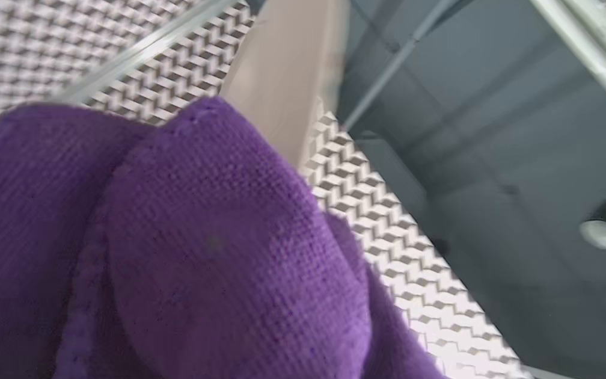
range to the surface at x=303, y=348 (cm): 7.5
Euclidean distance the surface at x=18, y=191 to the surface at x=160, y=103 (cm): 72.9
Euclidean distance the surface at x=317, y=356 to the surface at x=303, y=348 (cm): 0.3
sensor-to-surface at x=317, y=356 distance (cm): 7.6
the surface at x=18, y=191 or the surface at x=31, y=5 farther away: surface at x=31, y=5
